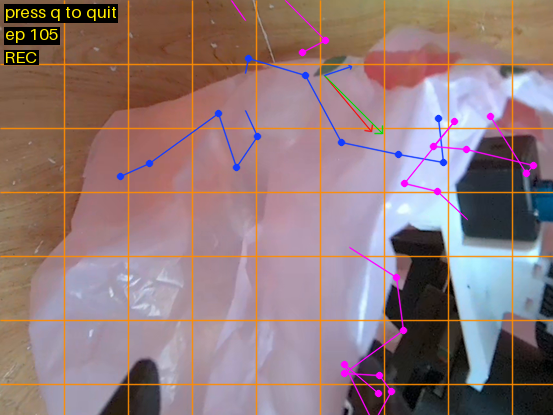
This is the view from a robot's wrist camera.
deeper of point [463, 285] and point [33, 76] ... point [33, 76]
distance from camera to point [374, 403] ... 88 mm
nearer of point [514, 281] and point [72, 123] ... point [514, 281]
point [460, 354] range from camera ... 202 mm
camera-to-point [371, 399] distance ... 89 mm
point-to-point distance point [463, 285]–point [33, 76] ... 284 mm
